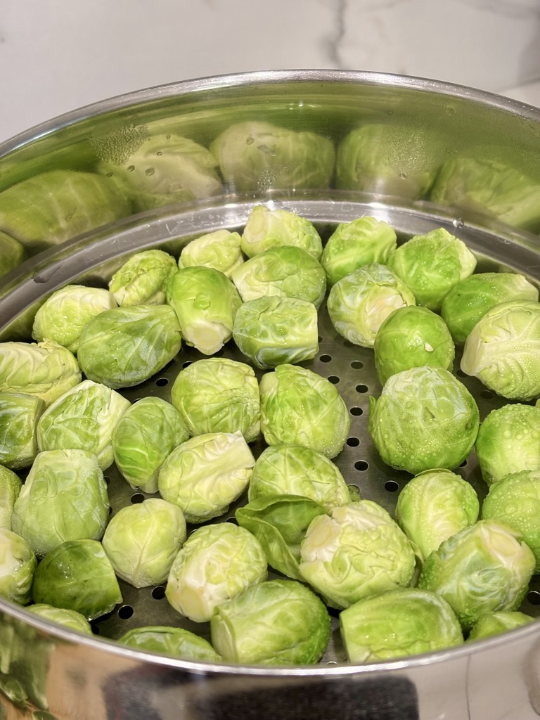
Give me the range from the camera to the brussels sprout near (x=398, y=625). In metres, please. 0.347 metres
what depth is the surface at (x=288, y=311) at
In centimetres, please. 44.9 centimetres
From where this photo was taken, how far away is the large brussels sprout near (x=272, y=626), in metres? 0.352 metres
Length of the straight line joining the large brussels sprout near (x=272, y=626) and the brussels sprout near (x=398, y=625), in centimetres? 4.1 centimetres
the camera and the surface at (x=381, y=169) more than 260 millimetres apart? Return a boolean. true
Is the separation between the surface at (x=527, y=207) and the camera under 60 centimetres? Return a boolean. true
